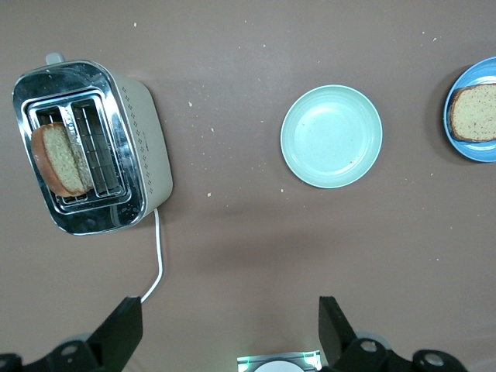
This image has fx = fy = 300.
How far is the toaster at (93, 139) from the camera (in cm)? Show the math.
Real span ≈ 24.4 cm
Opposite edges: (68, 61), (122, 227)
Apparent span = √((122 − 68)² + (227 − 61)²) = 175 px
Distance from the camera = focal length × real span / apparent span = 300 × 24.4 / 175 = 41.8 cm
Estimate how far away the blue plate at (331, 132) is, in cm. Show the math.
Real span ≈ 19.8 cm
Opposite edges: (331, 85), (331, 187)
Apparent span = 187 − 85 = 102 px
Distance from the camera = focal length × real span / apparent span = 300 × 19.8 / 102 = 58.2 cm
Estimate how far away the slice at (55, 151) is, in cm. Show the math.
Real span ≈ 10.2 cm
Opposite edges: (45, 125), (74, 196)
Apparent span = √((74 − 45)² + (196 − 125)²) = 77 px
Distance from the camera = focal length × real span / apparent span = 300 × 10.2 / 77 = 39.7 cm
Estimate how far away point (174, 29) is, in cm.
56.6
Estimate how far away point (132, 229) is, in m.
0.642
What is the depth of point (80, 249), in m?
0.651
